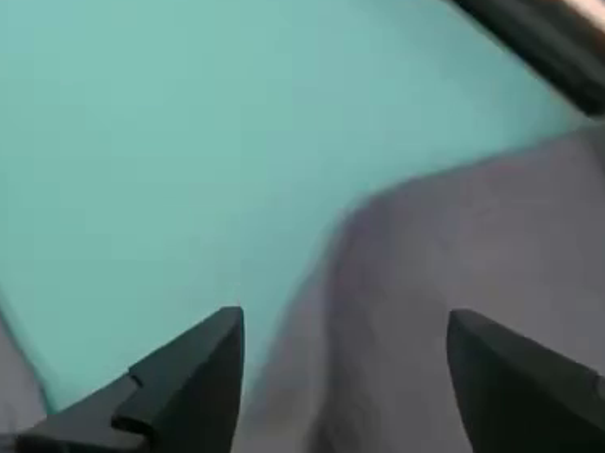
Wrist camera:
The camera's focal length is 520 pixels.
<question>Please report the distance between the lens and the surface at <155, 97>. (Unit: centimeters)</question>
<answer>27.8 cm</answer>
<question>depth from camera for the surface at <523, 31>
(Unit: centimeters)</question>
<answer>26.7 cm</answer>
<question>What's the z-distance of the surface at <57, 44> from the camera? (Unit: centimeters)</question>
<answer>29.4 cm</answer>
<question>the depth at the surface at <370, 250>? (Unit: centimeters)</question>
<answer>23.1 cm</answer>
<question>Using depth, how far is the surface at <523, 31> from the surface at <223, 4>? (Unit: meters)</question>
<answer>0.160 m</answer>
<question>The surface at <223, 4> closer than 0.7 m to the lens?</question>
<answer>yes</answer>
